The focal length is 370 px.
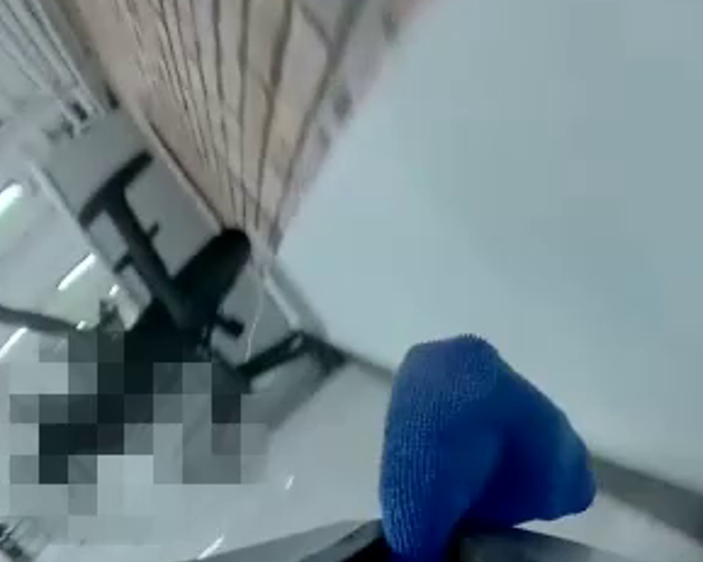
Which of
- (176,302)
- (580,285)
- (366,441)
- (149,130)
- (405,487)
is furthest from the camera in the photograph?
(149,130)

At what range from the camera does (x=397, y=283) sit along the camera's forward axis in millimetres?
401

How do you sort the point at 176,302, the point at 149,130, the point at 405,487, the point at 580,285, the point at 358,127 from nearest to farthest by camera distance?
1. the point at 405,487
2. the point at 580,285
3. the point at 358,127
4. the point at 176,302
5. the point at 149,130

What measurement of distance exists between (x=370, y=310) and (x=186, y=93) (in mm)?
632

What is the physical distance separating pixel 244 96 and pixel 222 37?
0.085 m

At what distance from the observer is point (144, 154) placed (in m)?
0.851

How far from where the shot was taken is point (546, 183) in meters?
0.161

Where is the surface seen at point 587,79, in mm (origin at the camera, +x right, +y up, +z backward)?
(84, 80, -116)

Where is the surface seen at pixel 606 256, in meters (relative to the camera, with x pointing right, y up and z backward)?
(0.115, 0.015, -0.144)

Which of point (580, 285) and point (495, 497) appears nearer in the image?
point (495, 497)

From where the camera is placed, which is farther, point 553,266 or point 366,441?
point 366,441

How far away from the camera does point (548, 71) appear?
130 mm

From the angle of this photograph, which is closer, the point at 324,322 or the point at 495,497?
the point at 495,497

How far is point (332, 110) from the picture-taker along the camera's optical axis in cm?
33.4

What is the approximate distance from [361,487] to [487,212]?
469 millimetres

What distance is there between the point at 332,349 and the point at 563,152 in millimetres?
985

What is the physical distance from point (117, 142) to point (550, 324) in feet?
6.684

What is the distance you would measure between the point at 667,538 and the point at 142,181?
2.049 m

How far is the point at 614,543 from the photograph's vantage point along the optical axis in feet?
0.598

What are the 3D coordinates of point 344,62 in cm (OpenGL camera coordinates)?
(-1.0, 16.7, -27.2)

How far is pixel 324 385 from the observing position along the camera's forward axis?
1.022m

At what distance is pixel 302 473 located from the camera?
67.5 centimetres

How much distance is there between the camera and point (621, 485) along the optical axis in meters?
0.205
